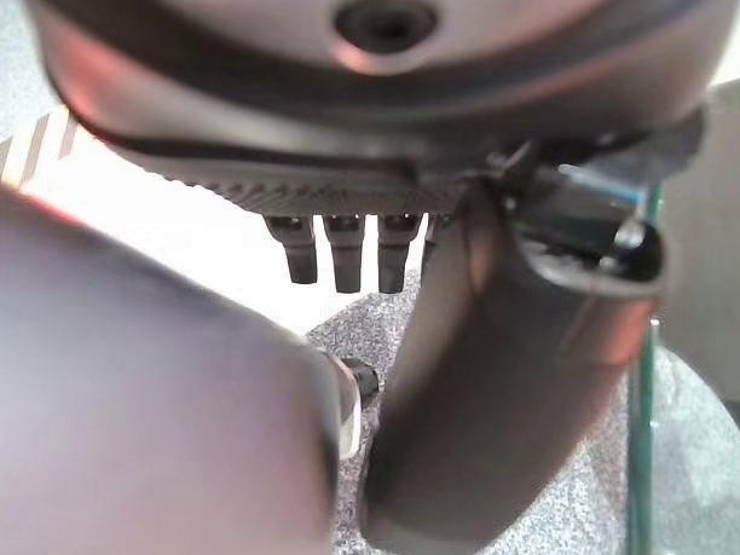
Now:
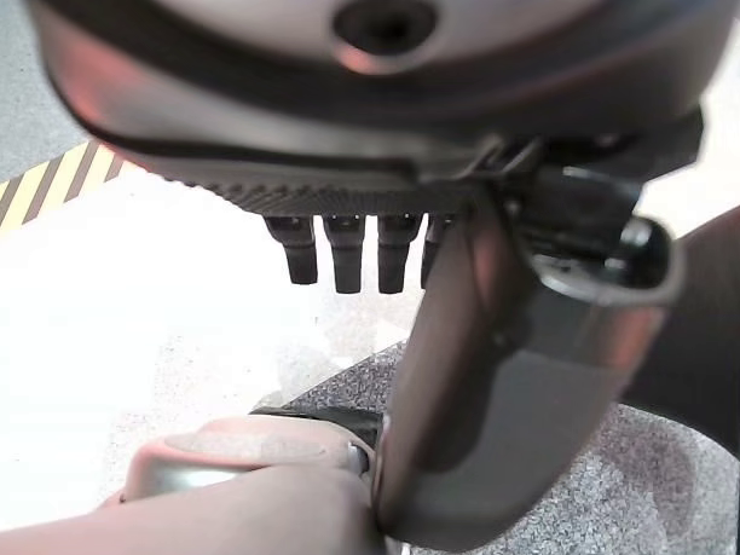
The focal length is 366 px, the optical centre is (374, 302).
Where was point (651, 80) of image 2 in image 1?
on the gripper
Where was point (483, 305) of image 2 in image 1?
on the gripper
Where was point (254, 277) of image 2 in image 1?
[222, 243]
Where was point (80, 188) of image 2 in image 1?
[33, 169]
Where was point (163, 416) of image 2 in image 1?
hidden
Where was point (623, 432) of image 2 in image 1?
hidden
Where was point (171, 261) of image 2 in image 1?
[136, 235]
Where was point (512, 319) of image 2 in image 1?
on the gripper
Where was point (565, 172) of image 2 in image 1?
on the gripper
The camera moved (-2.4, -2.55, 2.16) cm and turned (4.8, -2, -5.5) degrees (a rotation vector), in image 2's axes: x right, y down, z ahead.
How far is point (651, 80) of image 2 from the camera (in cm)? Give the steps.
In image 1: it moves with the camera, so can't triangulate
Estimated depth ≈ 4.9 cm
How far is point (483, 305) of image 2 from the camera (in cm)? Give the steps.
In image 1: it moves with the camera, so can't triangulate
Estimated depth ≈ 6.2 cm
